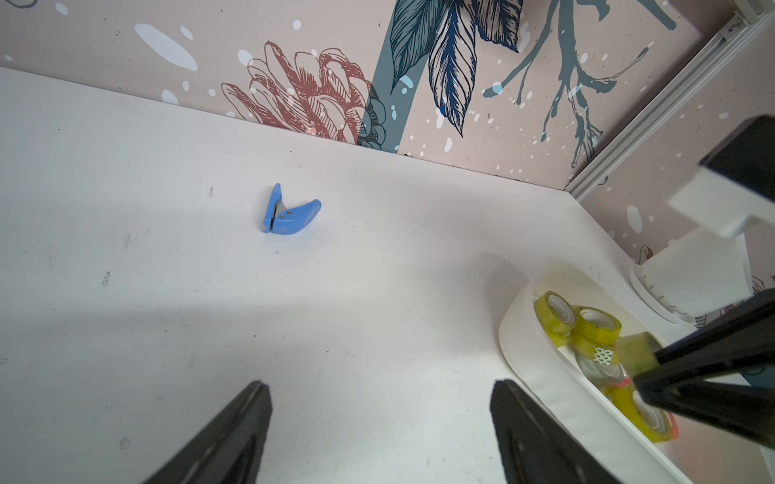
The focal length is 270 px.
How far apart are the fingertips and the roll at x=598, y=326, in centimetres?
33.4

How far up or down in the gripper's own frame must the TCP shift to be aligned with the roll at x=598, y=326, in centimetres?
14.0 down

